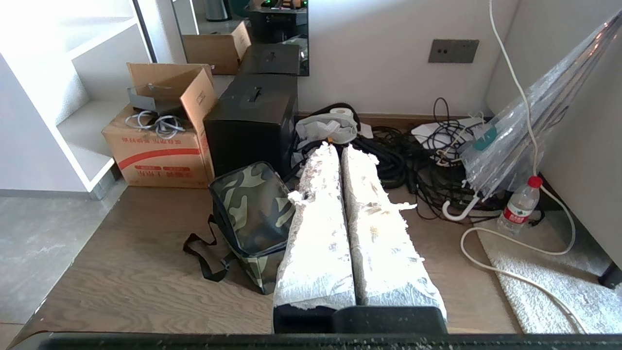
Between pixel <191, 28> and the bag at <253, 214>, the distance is 83.9 centimetres.
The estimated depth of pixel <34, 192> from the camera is 108.4 centimetres.
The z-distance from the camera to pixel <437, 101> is 135.9 centimetres.
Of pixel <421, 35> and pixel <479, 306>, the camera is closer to pixel <479, 306>.
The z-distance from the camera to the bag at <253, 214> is 80.0 centimetres.
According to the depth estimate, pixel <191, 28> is 119.9 centimetres from the camera.
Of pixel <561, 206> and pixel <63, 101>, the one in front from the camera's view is pixel <561, 206>.
